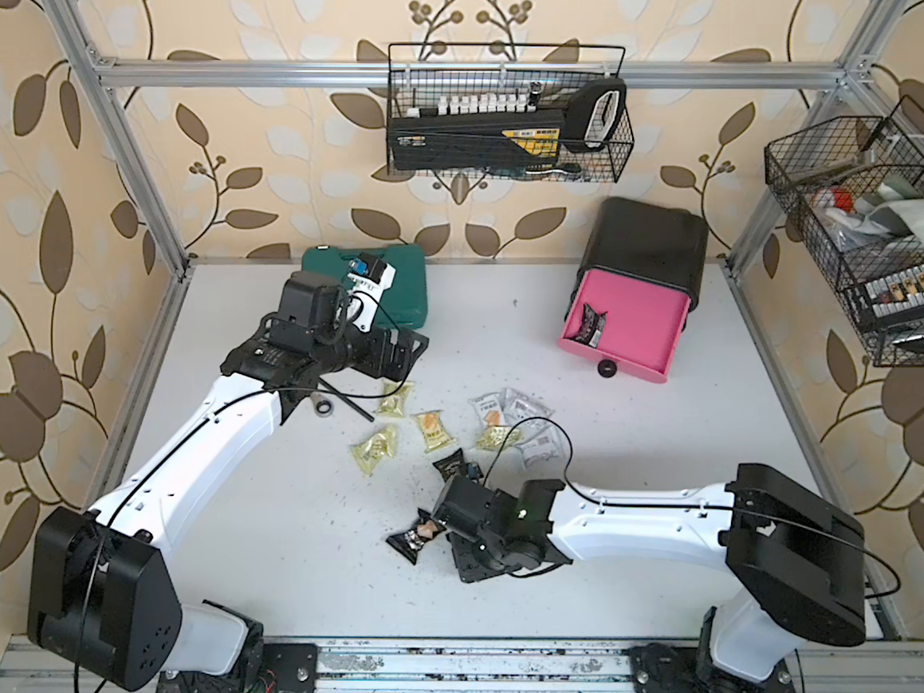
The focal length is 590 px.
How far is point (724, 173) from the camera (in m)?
1.096
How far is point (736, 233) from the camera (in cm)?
119.5
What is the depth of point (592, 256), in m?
1.009
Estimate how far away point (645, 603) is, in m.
0.817
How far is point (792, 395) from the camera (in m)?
1.082
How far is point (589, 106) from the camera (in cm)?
85.9
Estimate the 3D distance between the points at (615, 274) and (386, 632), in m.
0.646
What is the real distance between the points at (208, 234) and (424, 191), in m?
0.465
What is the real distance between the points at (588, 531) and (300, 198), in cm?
82.8
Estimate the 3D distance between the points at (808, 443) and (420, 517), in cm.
69.5
